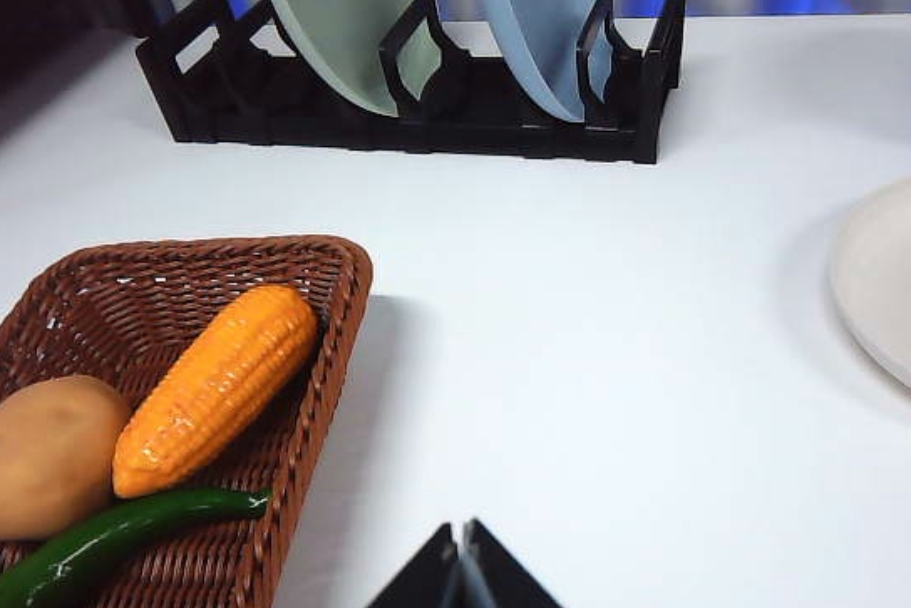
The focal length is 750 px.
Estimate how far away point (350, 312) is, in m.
0.35
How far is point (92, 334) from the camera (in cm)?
41.9
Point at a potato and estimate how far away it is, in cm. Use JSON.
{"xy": [37, 454], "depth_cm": 31.2}
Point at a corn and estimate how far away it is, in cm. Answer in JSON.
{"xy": [218, 387], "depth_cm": 34.2}
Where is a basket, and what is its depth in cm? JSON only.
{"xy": [339, 285], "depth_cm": 37.4}
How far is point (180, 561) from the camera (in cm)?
33.1
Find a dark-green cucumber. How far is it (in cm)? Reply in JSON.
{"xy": [56, 587], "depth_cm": 30.4}
